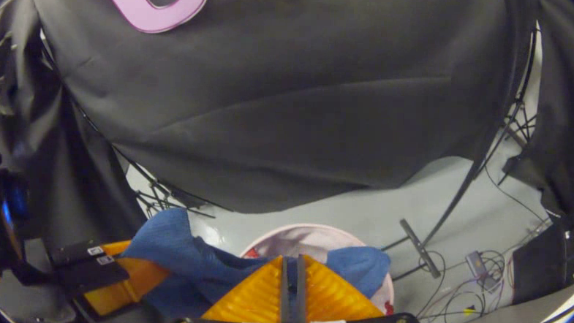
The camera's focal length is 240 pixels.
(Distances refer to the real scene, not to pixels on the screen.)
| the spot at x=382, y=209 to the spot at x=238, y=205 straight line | 61.8 cm |
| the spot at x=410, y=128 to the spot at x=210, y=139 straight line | 59.9 cm |
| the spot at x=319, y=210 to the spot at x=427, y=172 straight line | 57.7 cm |
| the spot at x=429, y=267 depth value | 72.5 cm |
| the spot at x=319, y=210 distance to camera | 99.7 cm |
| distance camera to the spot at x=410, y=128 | 64.2 cm |
